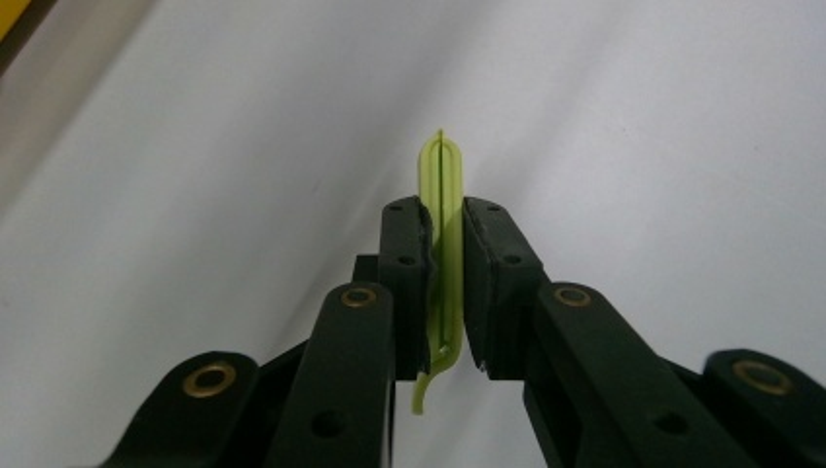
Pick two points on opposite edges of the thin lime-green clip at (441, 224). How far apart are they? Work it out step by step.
Physical size ≈ 5.2 cm
Opposite edges: (437, 374), (444, 138)
Apparent size = √((444 − 437)² + (374 − 138)²) = 236 px
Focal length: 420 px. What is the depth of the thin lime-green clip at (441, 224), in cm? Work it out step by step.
Depth = focal length × physical size ÷ apparent size = 420 × 5.2 ÷ 236 = 9.3 cm
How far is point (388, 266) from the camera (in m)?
0.08
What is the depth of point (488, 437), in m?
0.13
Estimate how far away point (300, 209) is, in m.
0.14
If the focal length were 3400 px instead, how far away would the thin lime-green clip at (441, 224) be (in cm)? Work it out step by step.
Depth = focal length × physical size ÷ apparent size = 3400 × 5.2 ÷ 236 = 74.9 cm
